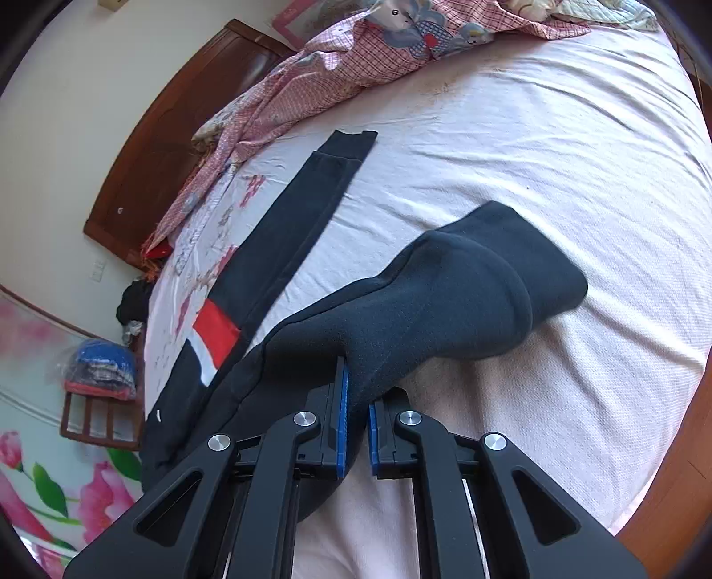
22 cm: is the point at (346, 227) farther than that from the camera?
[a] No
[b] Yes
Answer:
[b]
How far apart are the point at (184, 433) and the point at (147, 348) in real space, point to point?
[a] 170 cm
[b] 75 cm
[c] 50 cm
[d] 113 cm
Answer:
[b]
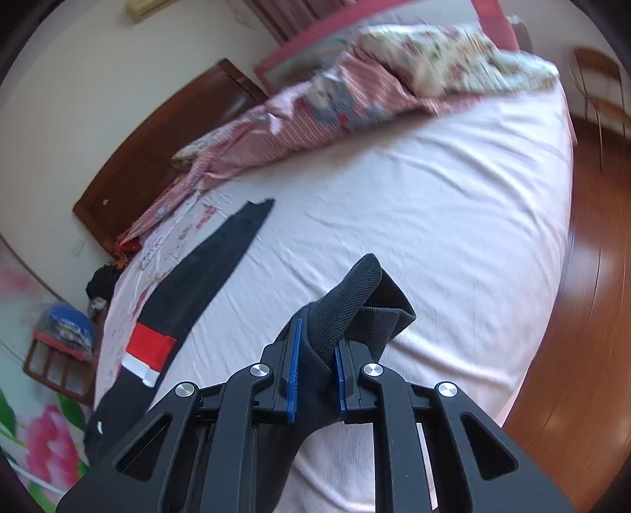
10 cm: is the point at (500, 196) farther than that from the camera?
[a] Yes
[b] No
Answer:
[a]
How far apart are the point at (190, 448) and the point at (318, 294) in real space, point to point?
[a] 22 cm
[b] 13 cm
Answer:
[a]
